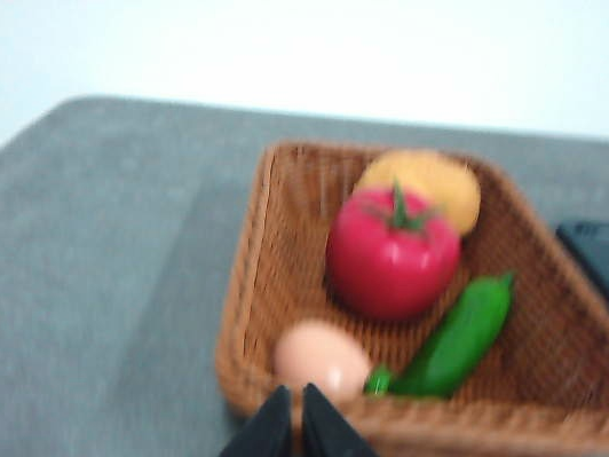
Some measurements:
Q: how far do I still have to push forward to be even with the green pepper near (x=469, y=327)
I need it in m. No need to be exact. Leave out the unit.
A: 0.15
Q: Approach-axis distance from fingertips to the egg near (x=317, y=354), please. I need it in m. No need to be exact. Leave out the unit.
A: 0.11
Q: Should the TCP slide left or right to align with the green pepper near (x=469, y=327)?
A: right
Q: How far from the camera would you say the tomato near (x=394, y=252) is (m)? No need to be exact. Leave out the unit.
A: 0.28
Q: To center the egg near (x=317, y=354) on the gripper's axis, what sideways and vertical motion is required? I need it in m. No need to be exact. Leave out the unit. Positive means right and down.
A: +0.01, +0.05
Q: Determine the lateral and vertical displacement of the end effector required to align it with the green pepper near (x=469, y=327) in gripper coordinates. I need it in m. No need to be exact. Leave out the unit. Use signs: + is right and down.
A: +0.09, +0.06
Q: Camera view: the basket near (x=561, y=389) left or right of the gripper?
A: right
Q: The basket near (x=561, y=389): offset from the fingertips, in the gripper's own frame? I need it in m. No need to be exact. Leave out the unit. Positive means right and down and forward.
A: +0.13, +0.08, +0.12
